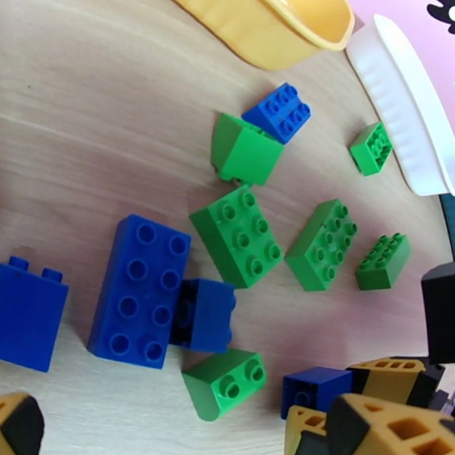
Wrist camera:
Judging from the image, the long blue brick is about 6.2 cm long.
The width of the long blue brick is 3.3 cm.
